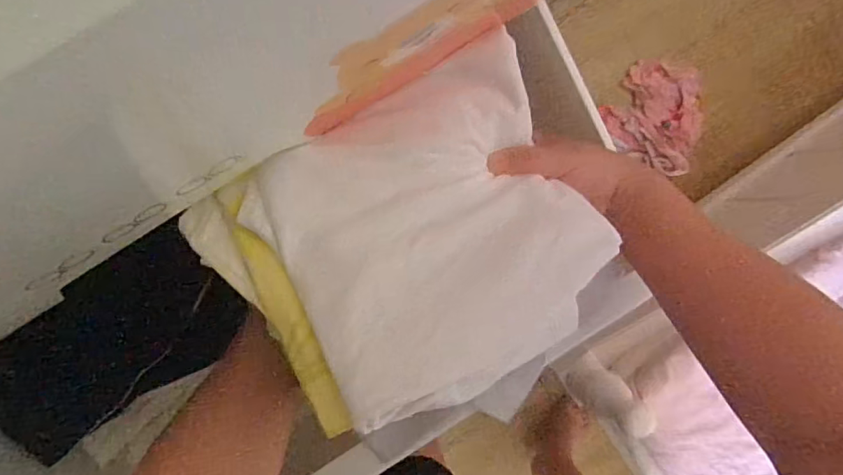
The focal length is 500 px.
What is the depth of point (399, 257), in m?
0.30
